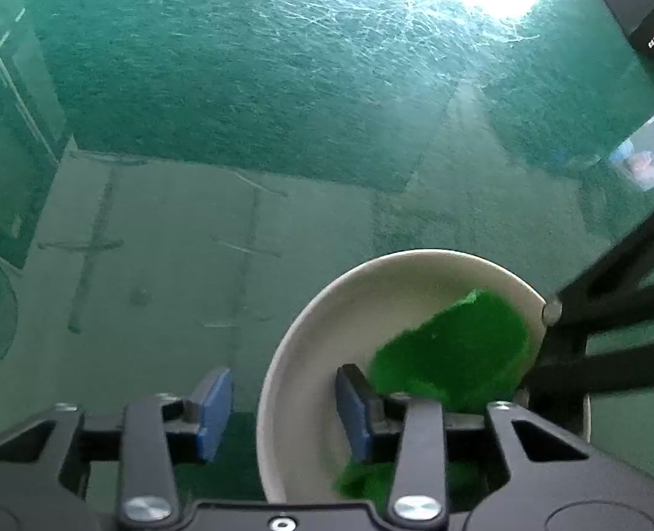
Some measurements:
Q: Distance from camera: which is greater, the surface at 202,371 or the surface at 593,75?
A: It would be the surface at 593,75.
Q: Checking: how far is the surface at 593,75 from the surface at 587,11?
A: They're about 4.5 in apart.
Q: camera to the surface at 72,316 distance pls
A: The surface at 72,316 sits about 7.0 in away.
